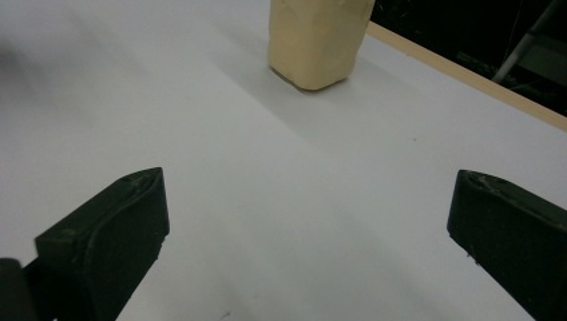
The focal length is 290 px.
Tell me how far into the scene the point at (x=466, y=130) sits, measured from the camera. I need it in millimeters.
The camera is 302 millimetres from the point at (x=466, y=130).
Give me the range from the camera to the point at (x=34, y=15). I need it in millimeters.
It's 366 millimetres away.
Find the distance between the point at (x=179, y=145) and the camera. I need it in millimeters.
Around 245 millimetres.
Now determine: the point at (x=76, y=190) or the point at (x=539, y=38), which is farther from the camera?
Farther: the point at (x=539, y=38)
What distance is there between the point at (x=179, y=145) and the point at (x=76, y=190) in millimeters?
79 millimetres or so.
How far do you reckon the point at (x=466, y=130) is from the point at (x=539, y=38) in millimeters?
Around 1362 millimetres.
